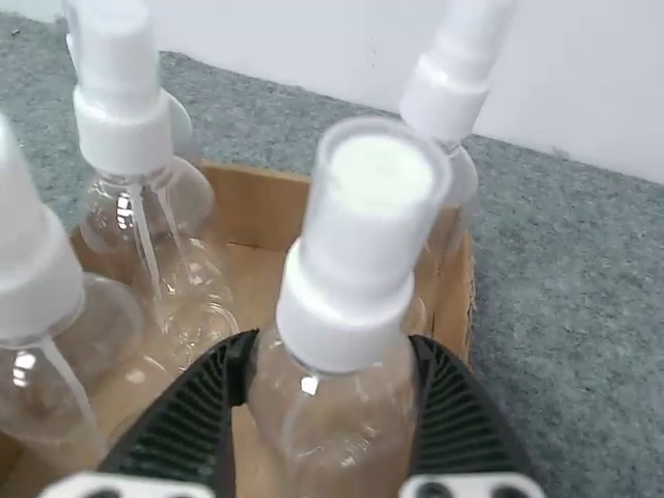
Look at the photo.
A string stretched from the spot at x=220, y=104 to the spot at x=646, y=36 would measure 33.7 cm.
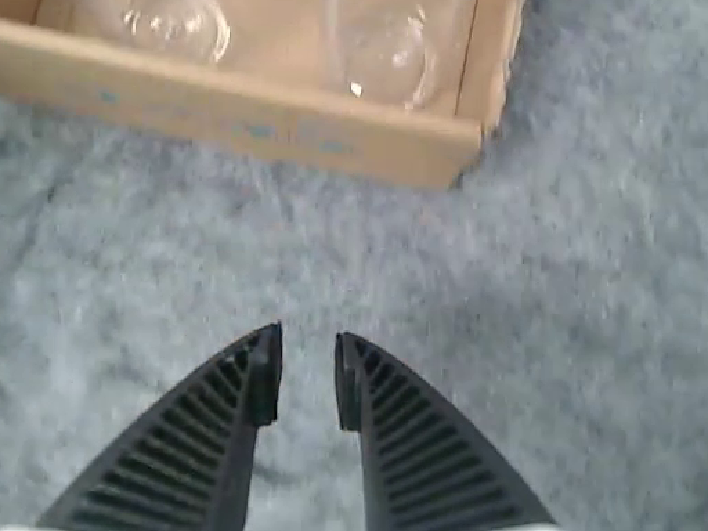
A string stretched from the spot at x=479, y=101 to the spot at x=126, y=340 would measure 13.0 cm.
